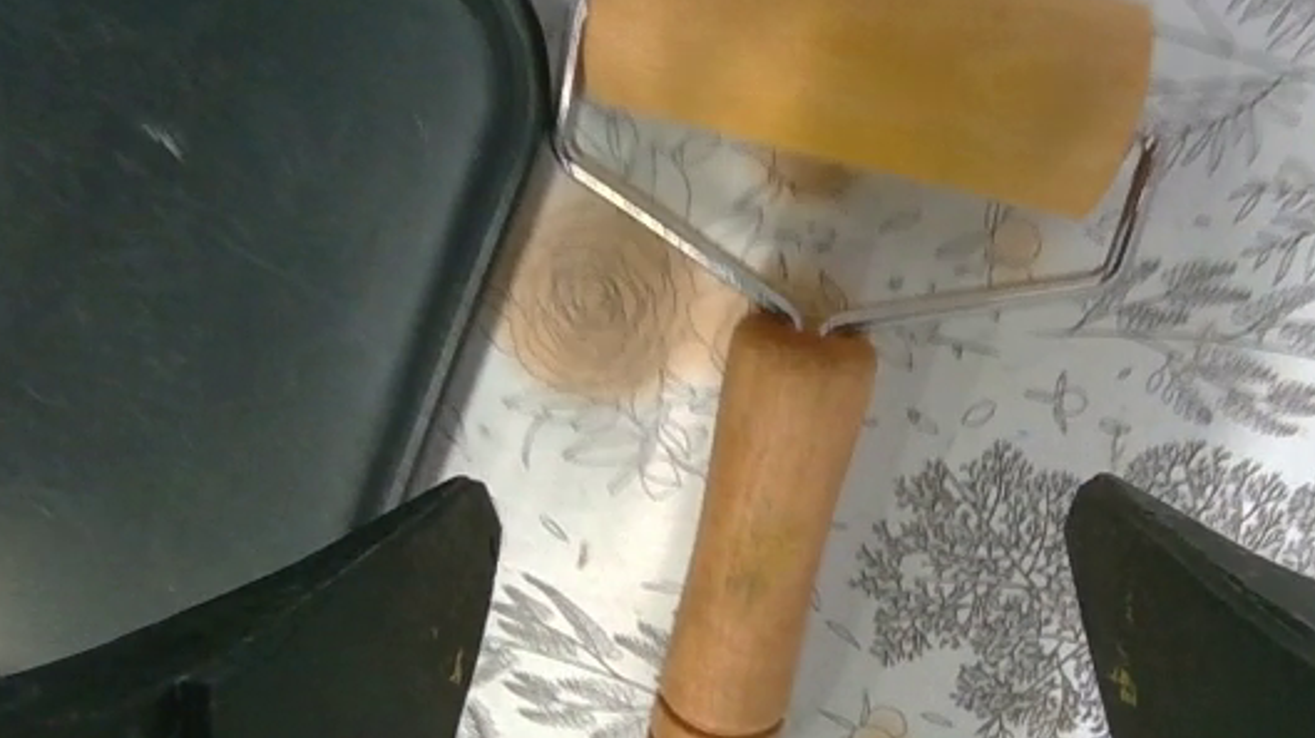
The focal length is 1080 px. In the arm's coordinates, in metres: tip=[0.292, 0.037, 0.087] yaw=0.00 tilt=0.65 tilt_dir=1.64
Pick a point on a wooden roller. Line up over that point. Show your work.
Wooden roller: at (881, 55)
Where the gripper would land: (798, 401)
Error right in the image ≈ 0.015 m
Error up in the image ≈ 0.061 m
Image right, in the arm's axes = (cos(yaw), sin(yaw)) = (cos(0.00), sin(0.00)) = (1.000, 0.000)
Image up, in the arm's axes = (-sin(yaw), cos(yaw)) = (0.000, 1.000)
Move = error right × image right + error up × image up = 0.015 × (1.000, 0.000) + 0.061 × (0.000, 1.000) = (0.015, 0.061) m
Target = tip + move = (0.292, 0.037) + (0.015, 0.061) = (0.307, 0.098) m
Distance to move = √(0.015² + 0.061²) = 0.063 m
Already lined up (within 0.02 m)? 0.063 ≥ 0.02, so no
